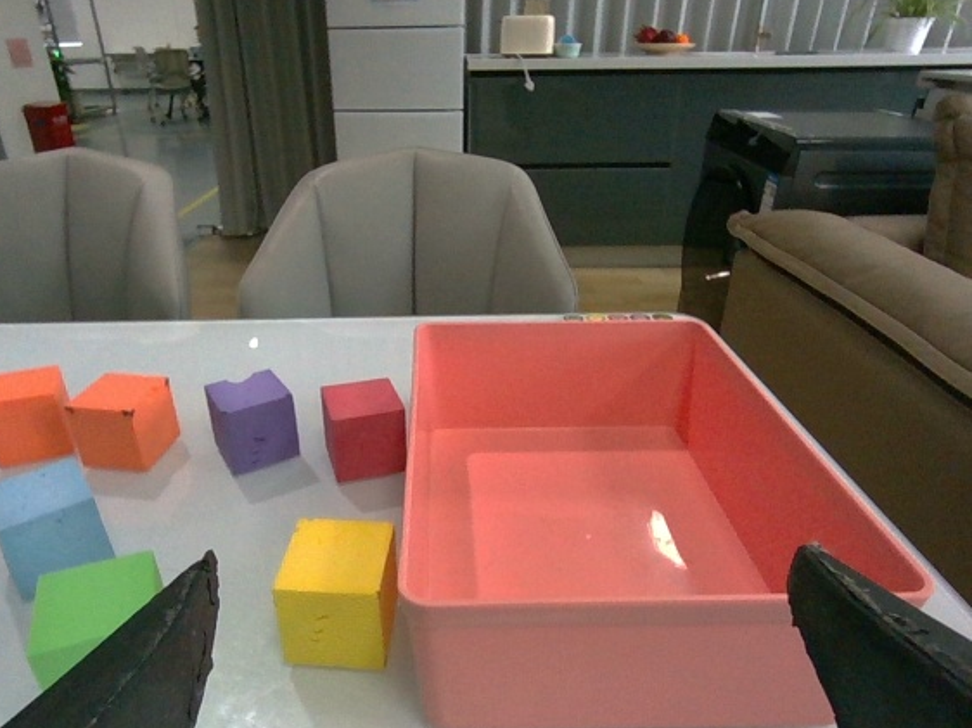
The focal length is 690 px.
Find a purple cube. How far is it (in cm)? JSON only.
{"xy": [255, 427], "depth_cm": 56.6}
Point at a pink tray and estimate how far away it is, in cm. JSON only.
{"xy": [613, 502], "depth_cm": 53.6}
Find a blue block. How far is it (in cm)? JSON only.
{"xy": [44, 510], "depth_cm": 43.7}
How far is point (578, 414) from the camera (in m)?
0.62
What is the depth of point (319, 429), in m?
0.65
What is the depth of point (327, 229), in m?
1.05
